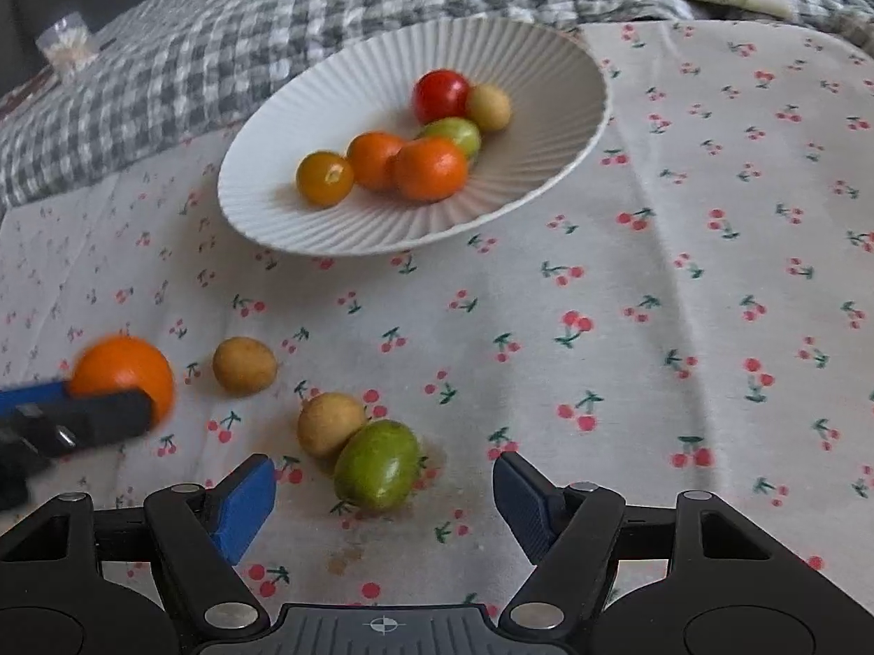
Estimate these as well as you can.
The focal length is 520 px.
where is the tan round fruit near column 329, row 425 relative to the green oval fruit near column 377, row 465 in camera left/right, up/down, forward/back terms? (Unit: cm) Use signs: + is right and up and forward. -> (-1.8, 1.1, 1.7)
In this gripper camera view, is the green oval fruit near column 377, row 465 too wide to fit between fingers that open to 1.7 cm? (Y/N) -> Y.
